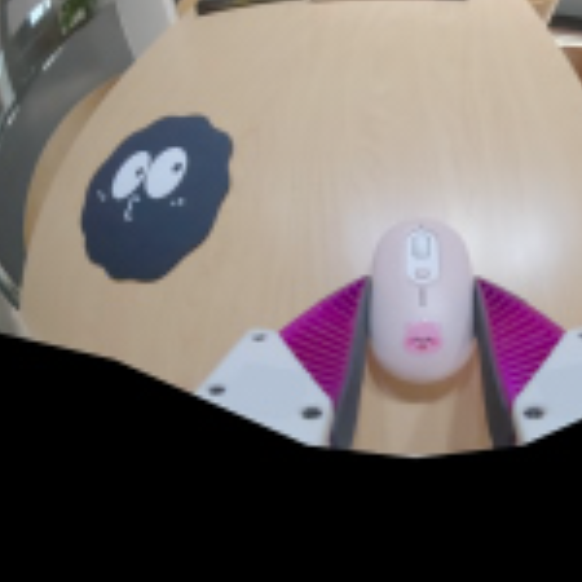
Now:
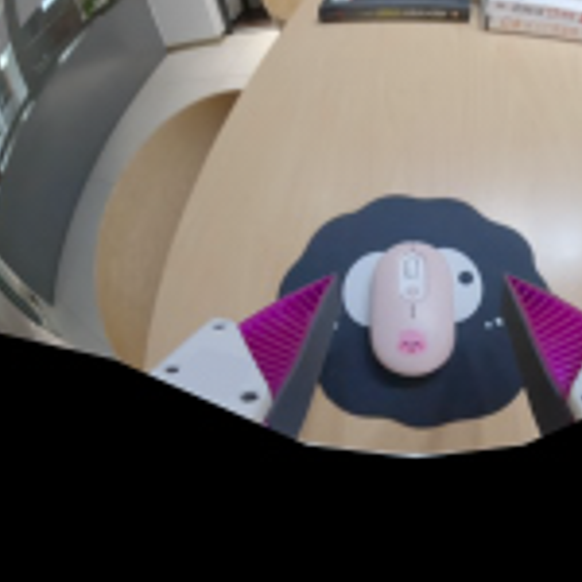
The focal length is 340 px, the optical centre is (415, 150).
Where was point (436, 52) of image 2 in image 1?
[260, 21]
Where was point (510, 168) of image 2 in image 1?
[256, 92]
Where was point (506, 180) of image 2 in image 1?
[247, 100]
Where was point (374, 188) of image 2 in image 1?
[162, 113]
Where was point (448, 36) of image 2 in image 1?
[278, 9]
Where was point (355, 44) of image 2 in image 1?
[208, 25]
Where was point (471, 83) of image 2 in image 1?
[270, 38]
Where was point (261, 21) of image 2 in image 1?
hidden
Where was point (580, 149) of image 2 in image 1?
[333, 74]
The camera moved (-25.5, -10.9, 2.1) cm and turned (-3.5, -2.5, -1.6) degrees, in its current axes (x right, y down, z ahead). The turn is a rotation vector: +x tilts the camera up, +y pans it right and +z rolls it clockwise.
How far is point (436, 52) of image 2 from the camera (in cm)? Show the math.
In image 1: (260, 21)
Lens distortion: too large to triangulate
Estimated depth ≈ 46.1 cm
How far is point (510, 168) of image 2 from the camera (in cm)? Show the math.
In image 1: (256, 92)
Lens distortion: too large to triangulate
Estimated depth ≈ 33.0 cm
